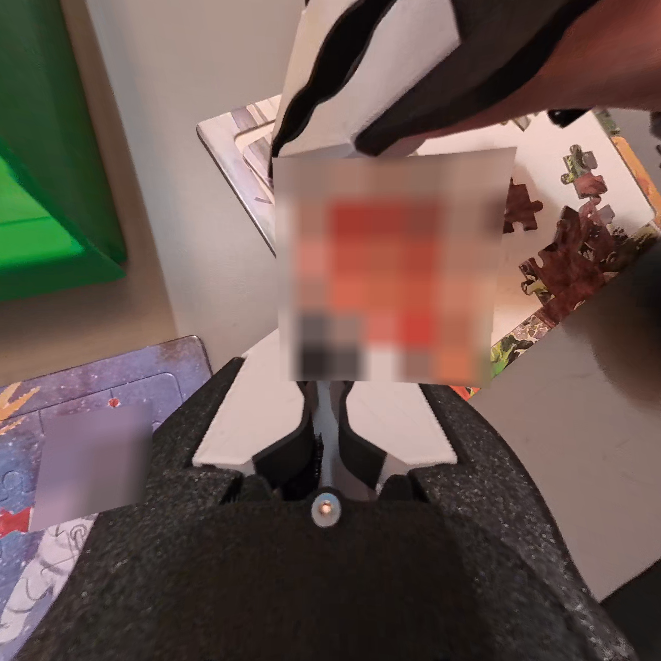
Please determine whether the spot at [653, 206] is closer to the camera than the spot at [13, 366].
no

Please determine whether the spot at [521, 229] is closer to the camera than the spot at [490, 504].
no

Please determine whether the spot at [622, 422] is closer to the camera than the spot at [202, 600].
no

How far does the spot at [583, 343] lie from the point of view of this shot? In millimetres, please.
around 193 millimeters

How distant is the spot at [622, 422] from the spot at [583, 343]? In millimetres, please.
around 60 millimeters

